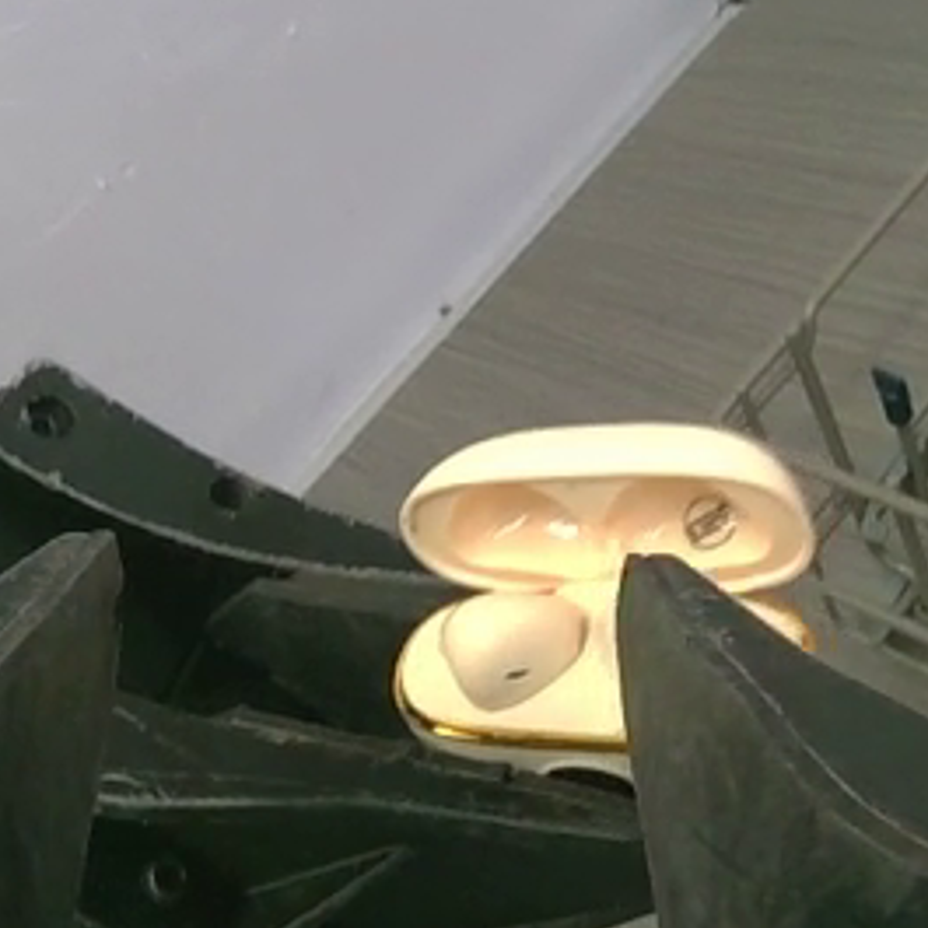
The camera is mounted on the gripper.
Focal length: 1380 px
The estimated width of the earbud at (509, 646) is 18 mm.
The earbud at (509, 646) has a depth from the camera of 170 mm.
The charging case at (534, 516) appears at a camera distance of 176 mm.
